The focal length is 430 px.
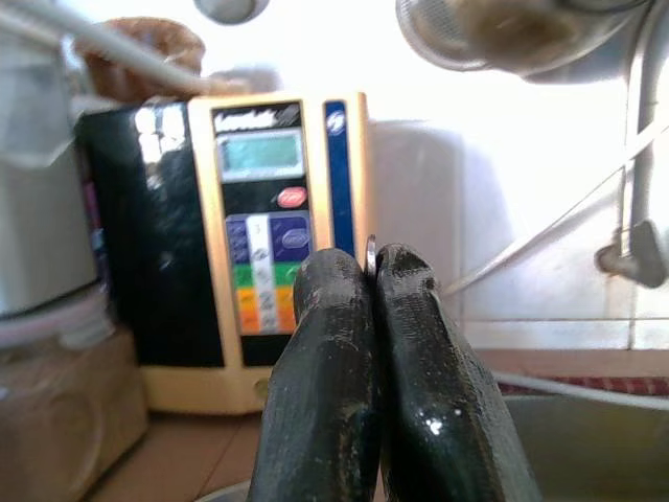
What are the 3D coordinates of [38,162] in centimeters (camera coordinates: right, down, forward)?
(-22.2, -6.7, 31.0)

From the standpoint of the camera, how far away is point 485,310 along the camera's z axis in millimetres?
501

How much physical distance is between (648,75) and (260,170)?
1.297 feet

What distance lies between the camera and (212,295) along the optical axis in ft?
1.149

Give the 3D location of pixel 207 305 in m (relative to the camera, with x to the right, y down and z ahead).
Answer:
(-0.109, 0.046, 0.353)

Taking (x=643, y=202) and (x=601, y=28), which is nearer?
(x=601, y=28)

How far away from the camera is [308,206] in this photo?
0.329 metres

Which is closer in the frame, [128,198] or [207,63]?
[128,198]

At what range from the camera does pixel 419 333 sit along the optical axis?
0.065 m

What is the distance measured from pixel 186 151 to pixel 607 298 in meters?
0.481

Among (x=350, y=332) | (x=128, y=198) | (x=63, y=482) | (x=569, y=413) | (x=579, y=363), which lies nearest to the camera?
(x=350, y=332)

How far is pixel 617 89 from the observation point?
0.447 meters

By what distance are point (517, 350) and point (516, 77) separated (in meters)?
0.315

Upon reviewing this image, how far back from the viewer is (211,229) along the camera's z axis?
339 mm

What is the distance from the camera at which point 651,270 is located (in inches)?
15.98

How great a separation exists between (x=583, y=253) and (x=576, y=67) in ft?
0.673

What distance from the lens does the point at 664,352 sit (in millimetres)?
480

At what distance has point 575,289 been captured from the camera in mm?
486

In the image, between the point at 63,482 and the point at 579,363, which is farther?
the point at 579,363

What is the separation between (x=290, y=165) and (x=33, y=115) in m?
0.196

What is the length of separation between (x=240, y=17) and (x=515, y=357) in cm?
50.7

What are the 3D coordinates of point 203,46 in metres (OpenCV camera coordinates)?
(-0.138, -0.213, 0.430)

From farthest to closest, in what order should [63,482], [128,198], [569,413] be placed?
[569,413], [128,198], [63,482]
